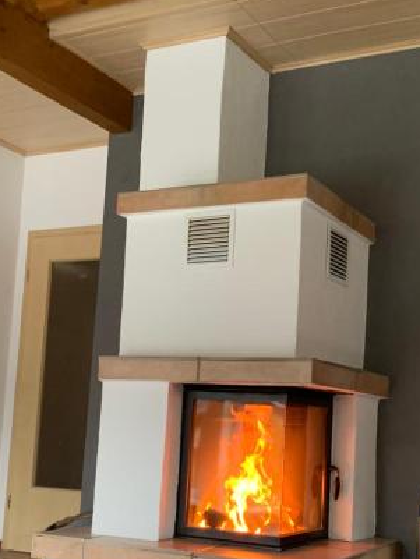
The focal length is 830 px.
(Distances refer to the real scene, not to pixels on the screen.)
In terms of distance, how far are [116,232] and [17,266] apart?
1571 millimetres

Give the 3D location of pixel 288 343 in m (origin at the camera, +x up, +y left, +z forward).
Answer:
(-0.25, -0.31, 3.23)

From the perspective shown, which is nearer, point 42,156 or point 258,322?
point 258,322

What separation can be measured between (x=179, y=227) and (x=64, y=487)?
2.46 metres

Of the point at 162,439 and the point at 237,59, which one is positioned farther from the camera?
the point at 237,59

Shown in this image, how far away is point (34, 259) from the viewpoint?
5.77m

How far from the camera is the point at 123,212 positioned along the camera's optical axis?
3773mm

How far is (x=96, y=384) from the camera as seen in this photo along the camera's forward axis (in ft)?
14.5

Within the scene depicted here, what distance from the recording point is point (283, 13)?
3.74m

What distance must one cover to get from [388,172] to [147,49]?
4.31 ft

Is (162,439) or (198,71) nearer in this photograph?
(162,439)

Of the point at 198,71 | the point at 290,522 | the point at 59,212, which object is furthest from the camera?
the point at 59,212

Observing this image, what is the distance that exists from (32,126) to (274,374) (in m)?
2.99

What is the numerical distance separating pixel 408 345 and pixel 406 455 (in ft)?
1.62

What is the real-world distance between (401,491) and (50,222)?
323cm

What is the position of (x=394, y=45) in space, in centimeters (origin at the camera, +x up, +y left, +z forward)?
(109, -86, 393)

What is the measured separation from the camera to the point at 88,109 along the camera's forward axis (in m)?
4.34

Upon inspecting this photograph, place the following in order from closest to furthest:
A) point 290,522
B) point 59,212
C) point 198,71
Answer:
point 290,522
point 198,71
point 59,212

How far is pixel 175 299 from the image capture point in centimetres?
358

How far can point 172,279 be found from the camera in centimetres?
361

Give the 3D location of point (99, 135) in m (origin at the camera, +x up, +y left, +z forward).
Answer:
(0.93, 0.71, 5.56)

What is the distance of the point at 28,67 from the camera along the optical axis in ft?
13.0

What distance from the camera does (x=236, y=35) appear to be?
396 cm
